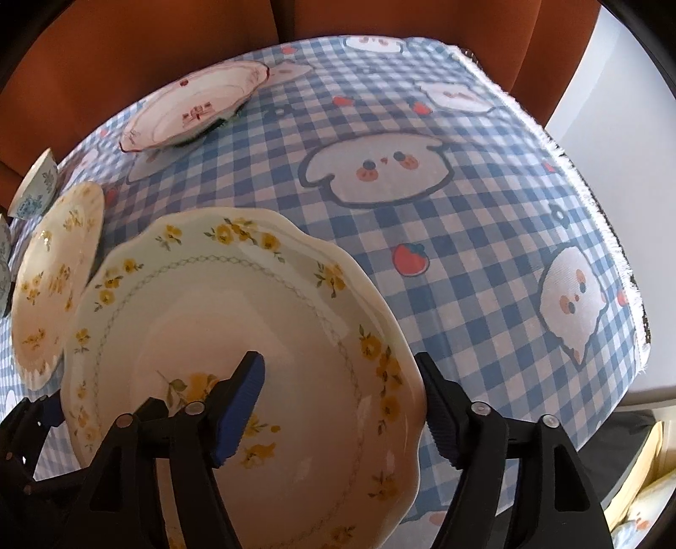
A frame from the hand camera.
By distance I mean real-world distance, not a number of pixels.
distance from the spot at pixel (x=247, y=136) to the spot at pixel (x=156, y=270)?
Answer: 14.7cm.
distance from the spot at pixel (x=328, y=326) to the spot at pixel (x=153, y=343)?
Answer: 10.8cm.
distance from the spot at pixel (x=233, y=488) to the spot at pixel (x=533, y=381)?
Answer: 19.2cm.
Relative to the spot at pixel (x=233, y=488), how far back does the spot at pixel (x=153, y=343) sit?
Answer: 2.5cm.
is the spot at pixel (x=533, y=381) closer than 20cm to the camera
(Y/N)
Answer: Y.
the depth at the spot at pixel (x=266, y=362)?
Answer: 12.5cm.
